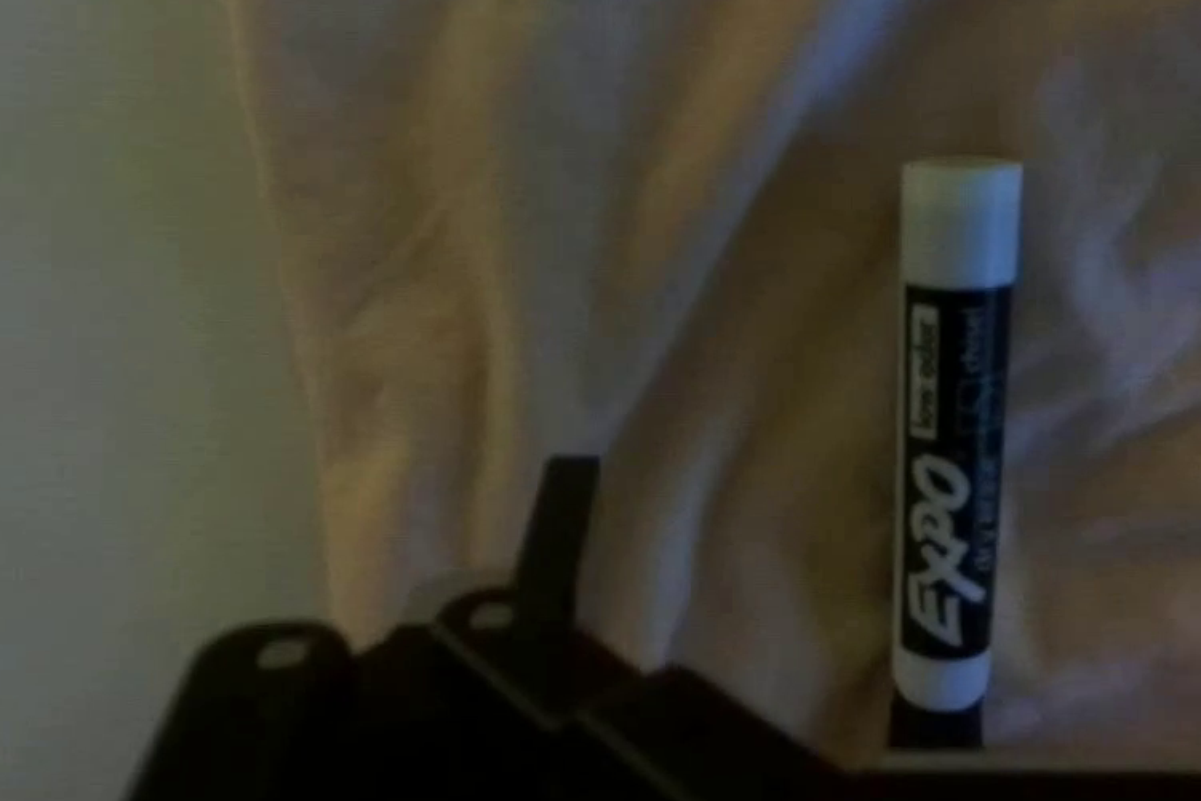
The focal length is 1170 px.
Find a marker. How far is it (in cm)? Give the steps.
Pixel: (957, 234)
Edges: (898, 450), (1002, 455)
Size in the image = √((1002 - 898)² + (455 - 450)²) = 104 px
Actual size ≈ 1.7 cm
Distance = focal length × actual size / size in the image = 1170 × 1.7 / 104 = 19.1 cm
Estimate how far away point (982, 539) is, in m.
0.202
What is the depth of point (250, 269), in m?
0.227
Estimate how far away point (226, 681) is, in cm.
10.3
